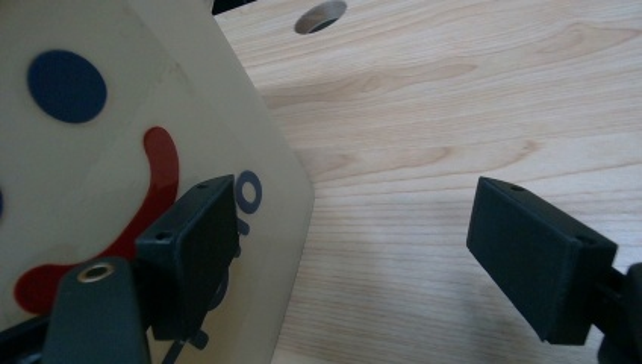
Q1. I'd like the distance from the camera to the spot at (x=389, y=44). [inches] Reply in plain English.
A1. From the viewpoint of this photo, the spot at (x=389, y=44) is 8.6in away.

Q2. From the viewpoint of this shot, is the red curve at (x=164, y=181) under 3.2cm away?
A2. no

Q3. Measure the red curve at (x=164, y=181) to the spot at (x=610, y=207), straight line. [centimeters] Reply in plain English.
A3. The spot at (x=610, y=207) lies at a distance from the red curve at (x=164, y=181) of about 14.1cm.

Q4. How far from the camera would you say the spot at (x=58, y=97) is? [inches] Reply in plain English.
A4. Relative to the camera, the spot at (x=58, y=97) sits at a depth of 2.4in.

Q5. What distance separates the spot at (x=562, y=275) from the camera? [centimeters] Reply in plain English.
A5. The camera sees the spot at (x=562, y=275) at a depth of 6.3cm.

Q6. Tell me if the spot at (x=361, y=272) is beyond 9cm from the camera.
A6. yes

